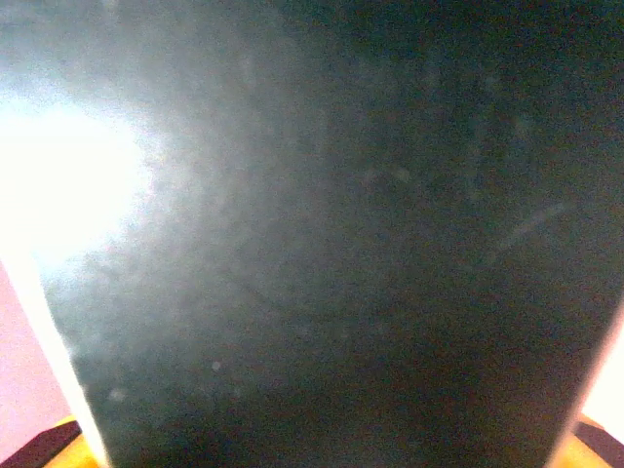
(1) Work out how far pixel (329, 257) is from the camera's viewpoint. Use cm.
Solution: 3.1
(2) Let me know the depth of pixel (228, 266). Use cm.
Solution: 3.1
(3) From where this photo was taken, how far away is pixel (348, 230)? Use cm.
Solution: 3.0
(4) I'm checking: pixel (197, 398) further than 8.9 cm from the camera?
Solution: no
